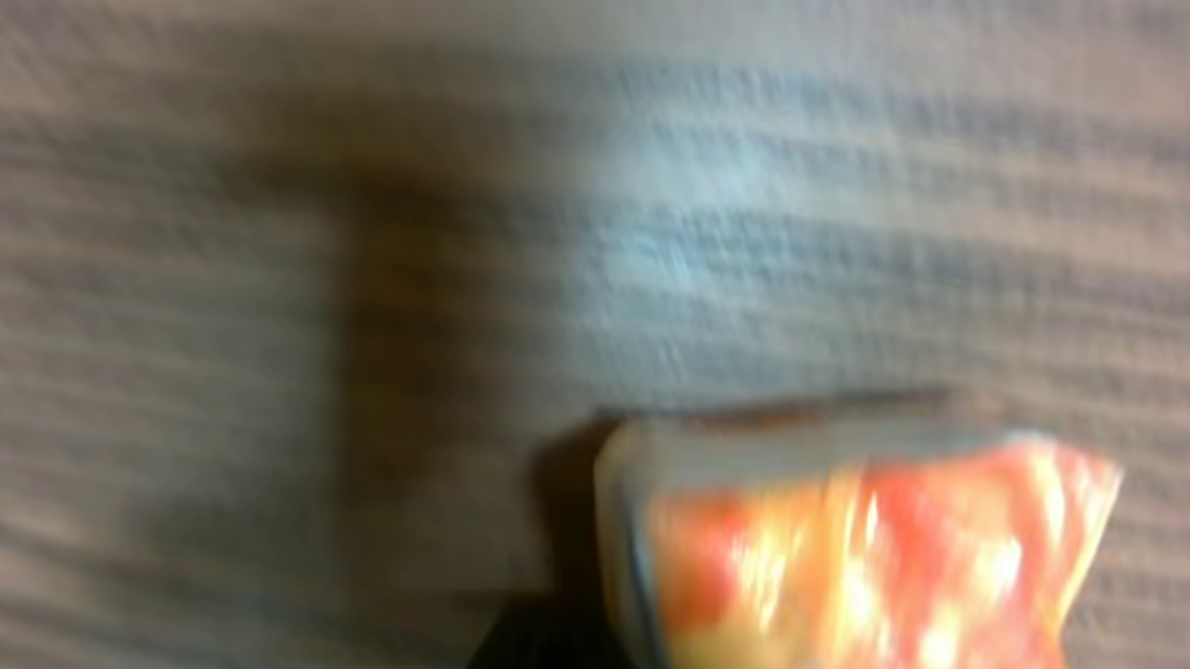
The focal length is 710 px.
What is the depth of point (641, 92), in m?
0.088
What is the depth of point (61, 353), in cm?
8.7
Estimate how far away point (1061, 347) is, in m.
0.098
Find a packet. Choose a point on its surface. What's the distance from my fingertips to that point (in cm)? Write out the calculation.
Where the fingertips would meet: pixel (547, 641), depth: about 9.5 cm
Packet: pixel (847, 555), depth: about 7.7 cm
Ahead = object depth - fingertip depth = 7.7 - 9.5 = -1.8 cm
Right of the fingertips: about 3.3 cm
Down from the fingertips: about -1.6 cm
Distance = sqrt(ahead^2 + right^2 + down^2) = sqrt((-1.8)^2 + 3.3^2 + (-1.6)^2) = 4.1 cm
